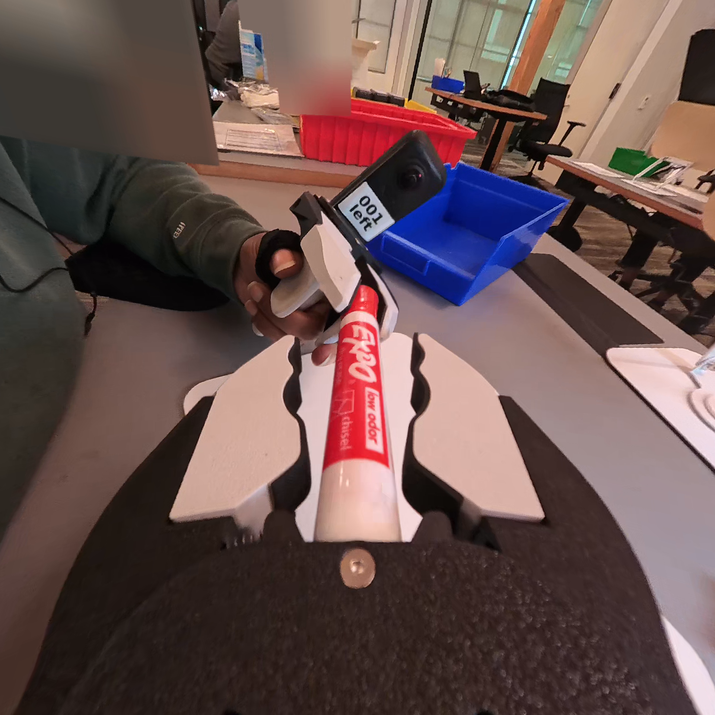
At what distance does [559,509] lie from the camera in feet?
0.20

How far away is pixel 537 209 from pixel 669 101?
17.894ft

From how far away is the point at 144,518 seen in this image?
0.198 feet

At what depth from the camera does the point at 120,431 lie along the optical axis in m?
0.22

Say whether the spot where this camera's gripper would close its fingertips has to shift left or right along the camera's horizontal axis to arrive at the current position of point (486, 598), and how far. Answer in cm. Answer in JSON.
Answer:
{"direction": "right", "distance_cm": 2.0}

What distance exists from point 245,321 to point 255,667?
0.31 meters

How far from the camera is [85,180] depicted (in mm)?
277

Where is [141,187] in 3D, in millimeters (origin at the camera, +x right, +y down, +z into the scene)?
(-212, -167, 294)

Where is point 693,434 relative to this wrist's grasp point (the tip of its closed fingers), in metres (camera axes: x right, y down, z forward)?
(0.332, 0.084, 0.152)

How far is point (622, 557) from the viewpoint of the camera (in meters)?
0.05

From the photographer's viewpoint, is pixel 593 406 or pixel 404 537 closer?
pixel 404 537

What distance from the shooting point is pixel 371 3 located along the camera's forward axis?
468.2 centimetres

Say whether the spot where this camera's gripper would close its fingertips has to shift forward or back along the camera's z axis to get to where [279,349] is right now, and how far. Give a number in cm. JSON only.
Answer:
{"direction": "back", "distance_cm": 3.0}

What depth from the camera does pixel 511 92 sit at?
2.61m

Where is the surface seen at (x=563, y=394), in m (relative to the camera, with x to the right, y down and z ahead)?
(0.216, 0.039, 0.315)

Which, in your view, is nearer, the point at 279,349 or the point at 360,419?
the point at 360,419

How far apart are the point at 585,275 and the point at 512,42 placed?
7101 mm

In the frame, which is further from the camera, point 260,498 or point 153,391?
point 153,391

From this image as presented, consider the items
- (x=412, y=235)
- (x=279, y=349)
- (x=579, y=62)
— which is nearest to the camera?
(x=279, y=349)

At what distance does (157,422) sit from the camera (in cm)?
22.6

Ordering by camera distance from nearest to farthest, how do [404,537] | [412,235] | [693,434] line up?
[404,537]
[693,434]
[412,235]

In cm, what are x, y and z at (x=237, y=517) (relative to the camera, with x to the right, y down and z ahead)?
(-2.5, 3.3, 6.2)

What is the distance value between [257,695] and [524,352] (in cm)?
38.3

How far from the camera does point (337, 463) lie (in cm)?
7.4

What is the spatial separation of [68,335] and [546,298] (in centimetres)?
56.1

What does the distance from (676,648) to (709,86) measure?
7.128 feet

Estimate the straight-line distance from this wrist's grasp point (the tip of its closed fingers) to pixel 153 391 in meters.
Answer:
0.20
